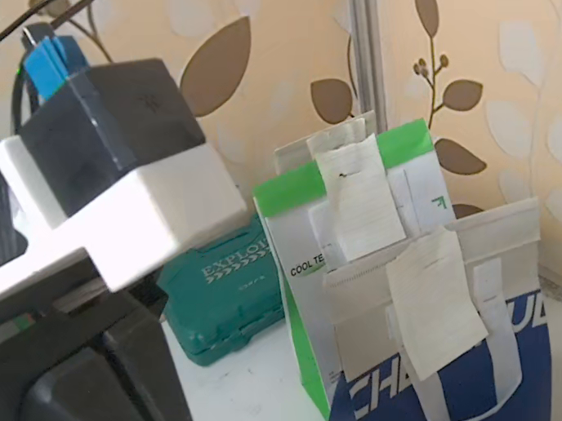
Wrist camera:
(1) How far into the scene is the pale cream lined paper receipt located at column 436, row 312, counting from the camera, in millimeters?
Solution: 437
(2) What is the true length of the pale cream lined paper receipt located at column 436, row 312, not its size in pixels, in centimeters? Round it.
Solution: 10
